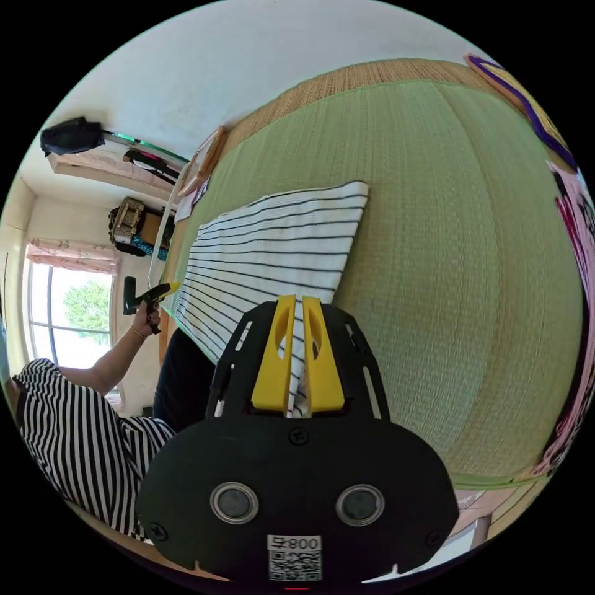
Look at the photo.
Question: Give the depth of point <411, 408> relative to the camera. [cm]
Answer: Point <411, 408> appears at a camera distance of 15.4 centimeters.

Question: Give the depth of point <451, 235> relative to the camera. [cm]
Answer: Point <451, 235> appears at a camera distance of 14.8 centimeters.

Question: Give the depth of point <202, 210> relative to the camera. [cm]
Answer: Point <202, 210> appears at a camera distance of 59.6 centimeters.

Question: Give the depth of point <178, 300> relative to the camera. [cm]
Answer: Point <178, 300> appears at a camera distance of 62.8 centimeters.

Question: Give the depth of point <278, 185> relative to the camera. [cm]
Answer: Point <278, 185> appears at a camera distance of 32.8 centimeters.

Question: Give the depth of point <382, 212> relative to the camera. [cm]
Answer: Point <382, 212> appears at a camera distance of 20.0 centimeters.

